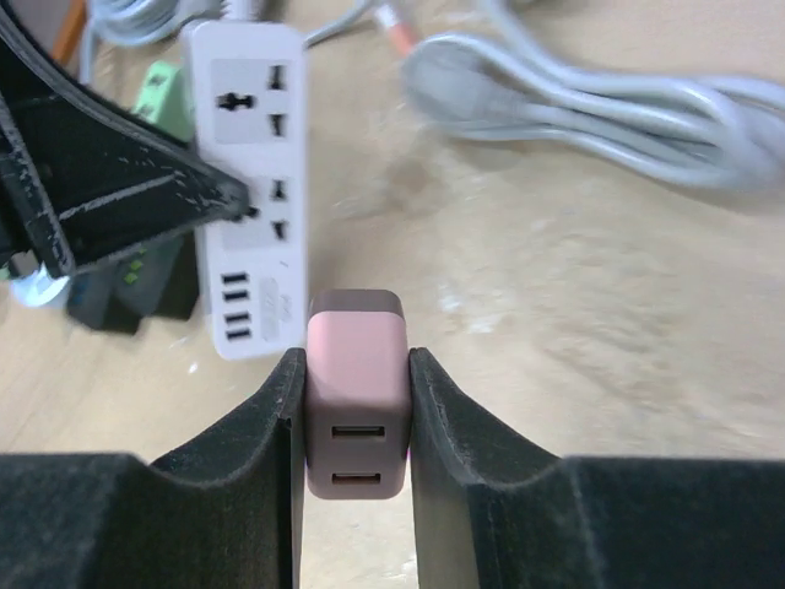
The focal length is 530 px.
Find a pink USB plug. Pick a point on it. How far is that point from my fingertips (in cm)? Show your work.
Where the fingertips would meet: at (361, 357), depth ≈ 15.0 cm
Pink USB plug: at (358, 381), depth ≈ 12.4 cm
Ahead = object depth - fingertip depth = 12.4 - 15.0 = -2.6 cm
Right of the fingertips ≈ 0.0 cm
Down from the fingertips ≈ 0.3 cm
Distance = sqrt(ahead^2 + right^2 + down^2) = sqrt((-2.6)^2 + 0.0^2 + 0.3^2) = 2.6 cm
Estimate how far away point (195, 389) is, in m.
0.35
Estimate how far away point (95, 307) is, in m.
0.37
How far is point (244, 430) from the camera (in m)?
0.09
